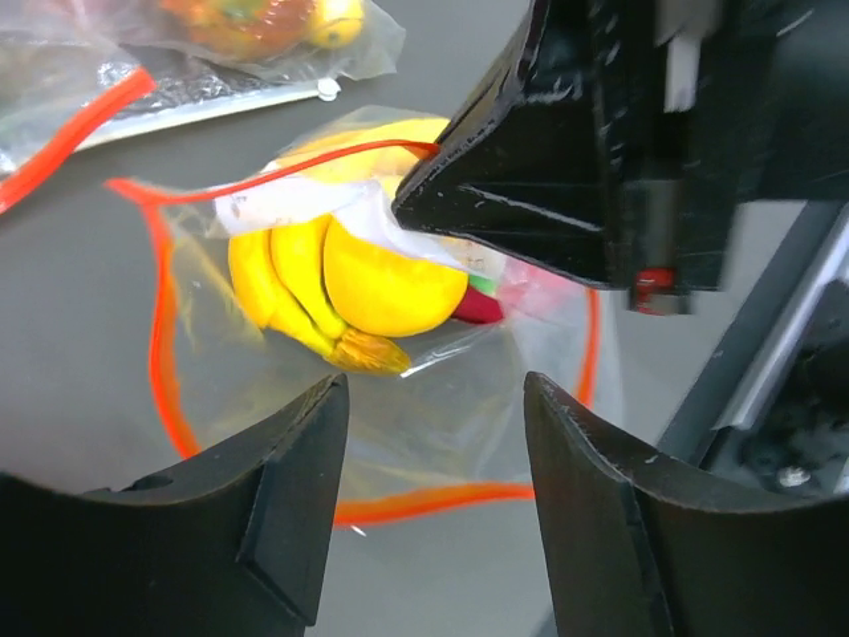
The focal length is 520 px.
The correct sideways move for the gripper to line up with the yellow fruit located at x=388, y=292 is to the left.
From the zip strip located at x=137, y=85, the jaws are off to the right as seen in the photo.
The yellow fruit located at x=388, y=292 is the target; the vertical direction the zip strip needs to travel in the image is down.
